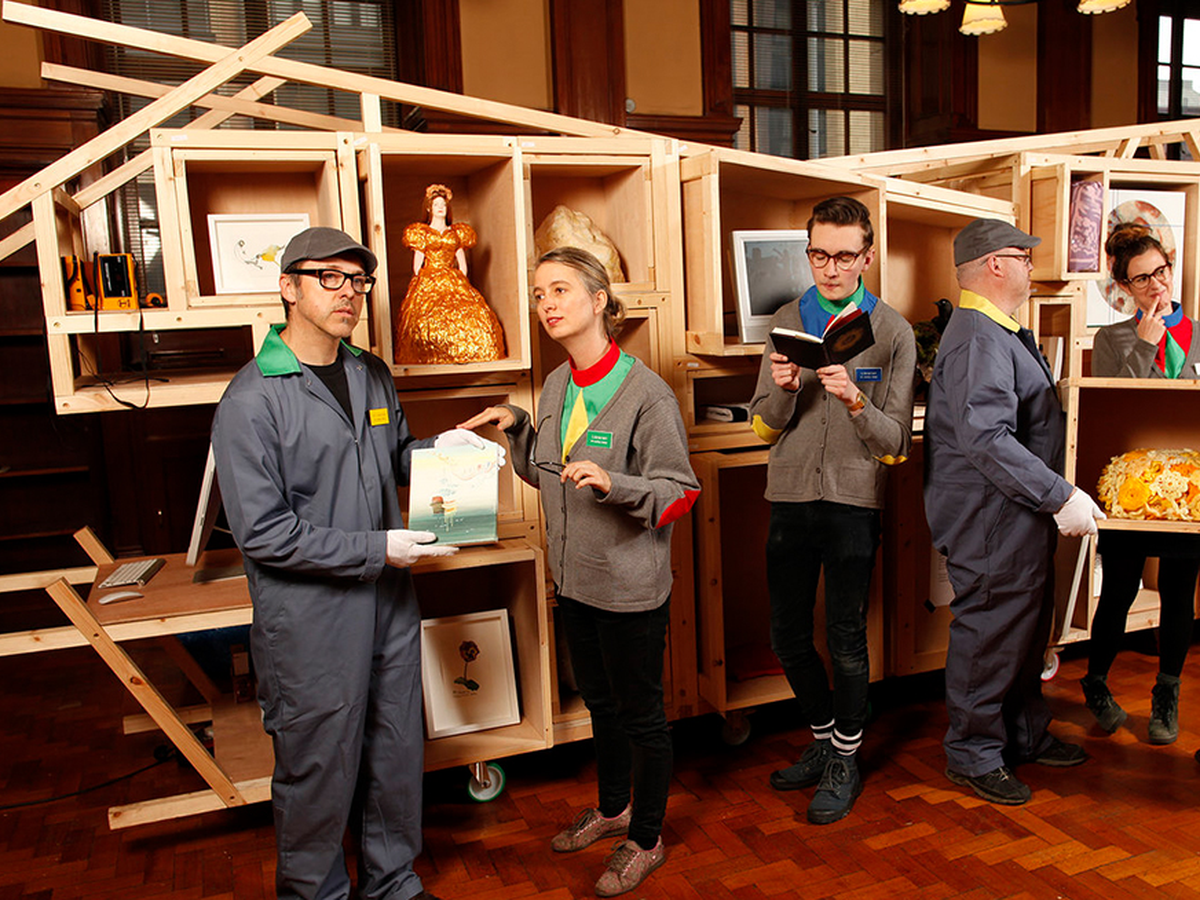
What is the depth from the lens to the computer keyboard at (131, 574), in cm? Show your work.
Opposite edges: (98, 587), (166, 560)
True size across the view: about 21.4 cm
Size in pixels = sqrt((166 - 98)^2 + (587 - 560)^2) = 73 px
Focal length: about 1070 px
Depth = focal length * true size / size in pixels = 1070 * 21.4 / 73 = 313.7 cm
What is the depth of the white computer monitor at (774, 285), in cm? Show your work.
Opposite edges: (761, 230), (761, 342)
True size across the view: about 37.7 cm
Size in pixels = 342 - 230 = 112 px
Depth = focal length * true size / size in pixels = 1070 * 37.7 / 112 = 360.2 cm
